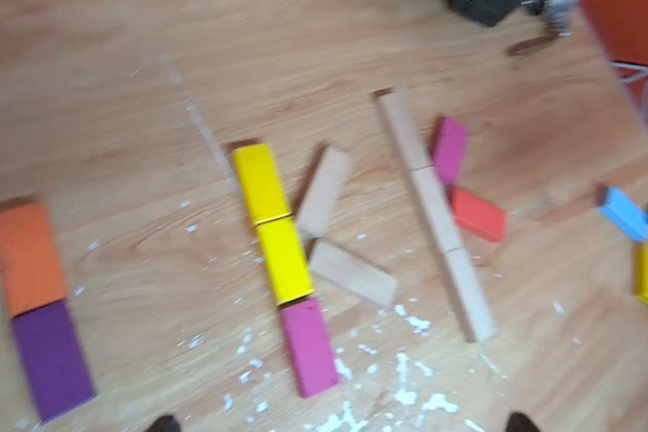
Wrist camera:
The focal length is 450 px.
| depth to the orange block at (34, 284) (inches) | 11 |
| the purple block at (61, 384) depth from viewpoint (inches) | 10 |
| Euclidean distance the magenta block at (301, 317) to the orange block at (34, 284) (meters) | 0.17 |
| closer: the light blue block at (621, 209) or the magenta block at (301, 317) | magenta block |
